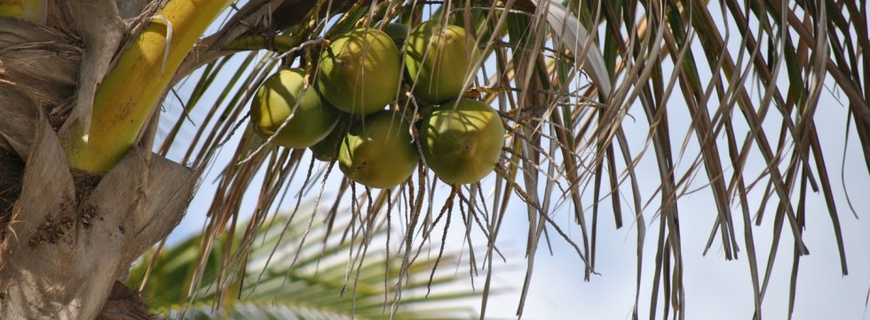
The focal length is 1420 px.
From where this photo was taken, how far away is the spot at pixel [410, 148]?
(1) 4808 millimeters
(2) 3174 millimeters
2
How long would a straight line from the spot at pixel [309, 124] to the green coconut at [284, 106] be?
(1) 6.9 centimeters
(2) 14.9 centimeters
1
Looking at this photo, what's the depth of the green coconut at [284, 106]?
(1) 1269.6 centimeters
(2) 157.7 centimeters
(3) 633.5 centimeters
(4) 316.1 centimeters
4
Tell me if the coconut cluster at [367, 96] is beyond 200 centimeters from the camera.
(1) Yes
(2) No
1
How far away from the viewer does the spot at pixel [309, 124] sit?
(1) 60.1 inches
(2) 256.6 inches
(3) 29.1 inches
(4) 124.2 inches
4
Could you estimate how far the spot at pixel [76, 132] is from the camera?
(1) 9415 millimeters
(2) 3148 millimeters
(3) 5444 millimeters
2
